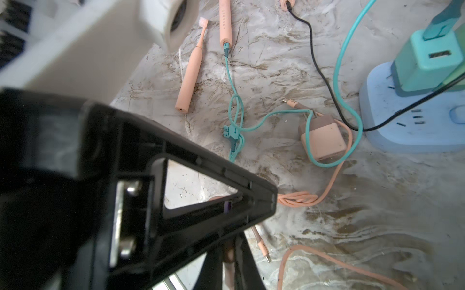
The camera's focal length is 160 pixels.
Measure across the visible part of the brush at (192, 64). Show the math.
Actual span ~ 20.8 cm
Endpoints: (180, 112), (205, 18)
Apparent span = sqrt((205 - 180)**2 + (112 - 18)**2) = 97 px
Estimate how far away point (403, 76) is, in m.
0.162
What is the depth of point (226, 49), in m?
0.312
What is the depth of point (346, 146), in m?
0.205
